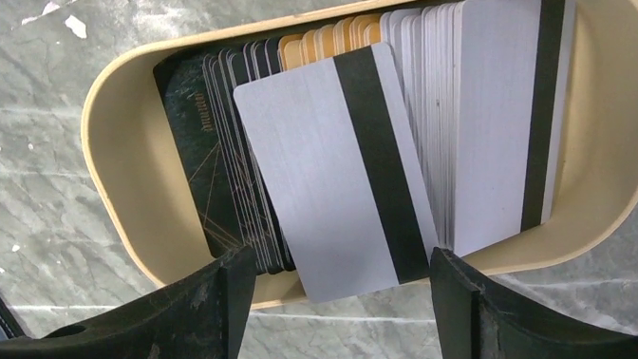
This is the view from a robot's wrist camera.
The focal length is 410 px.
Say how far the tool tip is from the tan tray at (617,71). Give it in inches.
5 inches

